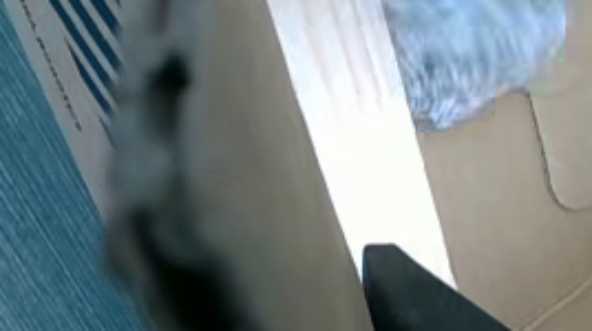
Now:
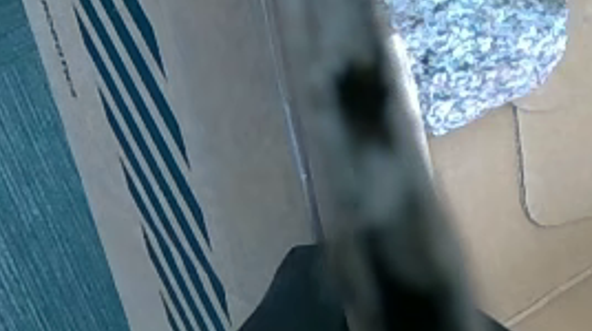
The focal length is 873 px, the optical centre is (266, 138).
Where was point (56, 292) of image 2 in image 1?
[52, 196]
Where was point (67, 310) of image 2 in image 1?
[66, 214]
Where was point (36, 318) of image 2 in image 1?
[36, 225]
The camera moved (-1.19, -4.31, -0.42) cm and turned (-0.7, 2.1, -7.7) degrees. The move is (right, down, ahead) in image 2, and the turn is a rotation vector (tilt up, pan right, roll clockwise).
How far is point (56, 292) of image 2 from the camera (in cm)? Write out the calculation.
In image 1: (52, 196)
Lens distortion: small
Corrected for the turn = (52, 196) rotated by (0.7, -2.1, 7.7) degrees = (13, 154)
Shift in y = 154 − 292 = -138 px
Pixels from centre = 154 − 138 = 16 px
Depth = (focal length × move down − pixels from centre × move ahead) ÷ shift = (873 × (-4.31) − 16 × (-0.42)) ÷ (-138) = (-3762.63 − (-6.72)) ÷ (-138) = -3755.91 ÷ (-138) = 27.2 cm
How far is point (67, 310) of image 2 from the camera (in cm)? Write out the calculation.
In image 1: (66, 214)
Lens distortion: small
Corrected for the turn = (66, 214) rotated by (0.7, -2.1, 7.7) degrees = (25, 174)
Shift in y = 174 − 310 = -136 px
Pixels from centre = 174 − 138 = 36 px
Depth = (focal length × move down − pixels from centre × move ahead) ÷ shift = (873 × (-4.31) − 36 × (-0.42)) ÷ (-136) = (-3762.63 − (-15.12)) ÷ (-136) = -3747.51 ÷ (-136) = 27.6 cm
